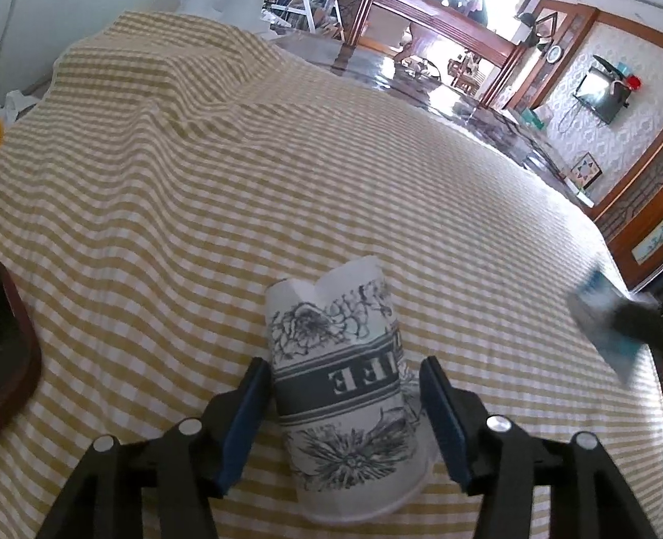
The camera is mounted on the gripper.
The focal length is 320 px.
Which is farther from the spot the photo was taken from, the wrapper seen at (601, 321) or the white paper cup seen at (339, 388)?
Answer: The wrapper.
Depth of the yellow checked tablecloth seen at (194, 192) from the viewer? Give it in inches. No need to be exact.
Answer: 7 in.
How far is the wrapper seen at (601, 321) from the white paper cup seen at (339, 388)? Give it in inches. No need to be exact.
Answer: 6 in.
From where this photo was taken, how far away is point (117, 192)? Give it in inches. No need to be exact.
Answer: 6 in.
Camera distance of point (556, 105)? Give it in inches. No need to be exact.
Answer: 106 in.
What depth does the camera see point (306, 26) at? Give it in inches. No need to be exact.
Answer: 34 in.
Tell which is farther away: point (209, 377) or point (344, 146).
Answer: Point (344, 146).
